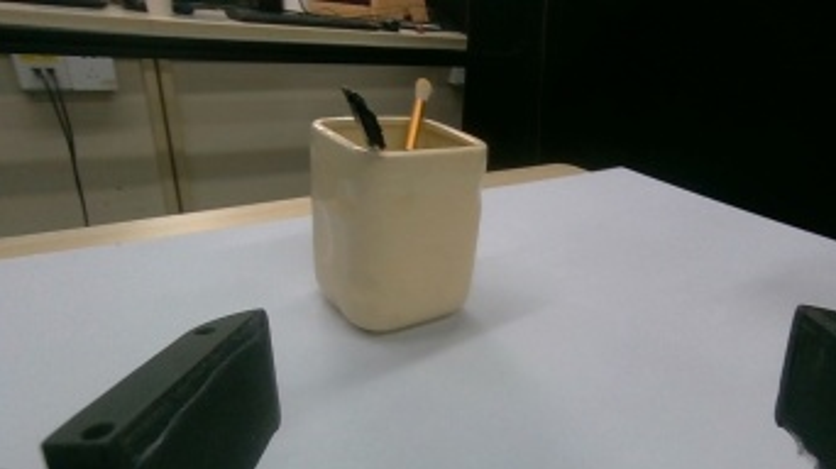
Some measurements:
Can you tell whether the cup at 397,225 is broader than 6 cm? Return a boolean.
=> True
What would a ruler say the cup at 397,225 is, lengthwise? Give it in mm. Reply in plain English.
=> The object referred to as the cup at 397,225 is roughly 135 mm long.
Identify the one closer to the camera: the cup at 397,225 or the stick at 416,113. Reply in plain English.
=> In this photo, of the cup at 397,225 and the stick at 416,113, the one closer to the camera is the cup.
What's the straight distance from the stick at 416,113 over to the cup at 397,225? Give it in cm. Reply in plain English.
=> Measured point to point, the stick at 416,113 and the cup at 397,225 are 9.8 cm apart.
